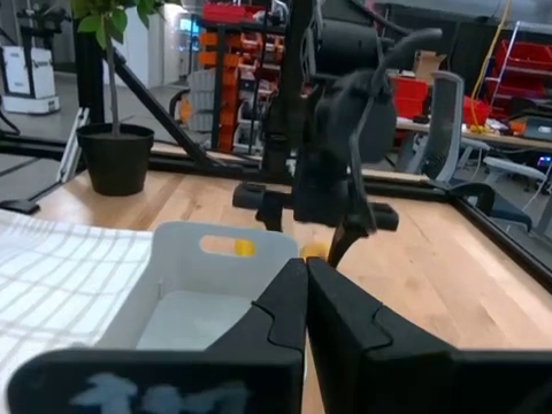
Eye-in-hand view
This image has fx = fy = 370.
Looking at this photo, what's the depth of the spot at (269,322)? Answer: Approx. 65 millimeters.
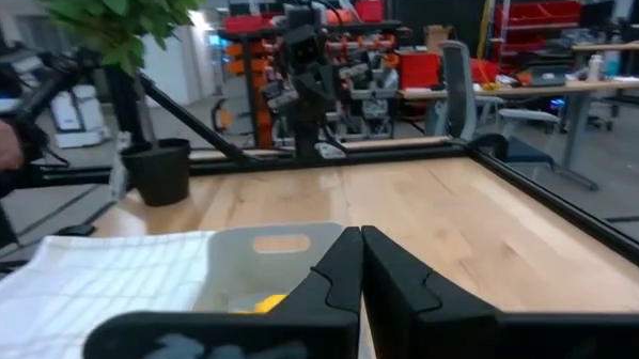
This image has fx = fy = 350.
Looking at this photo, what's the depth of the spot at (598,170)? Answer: Approx. 2680 millimeters.
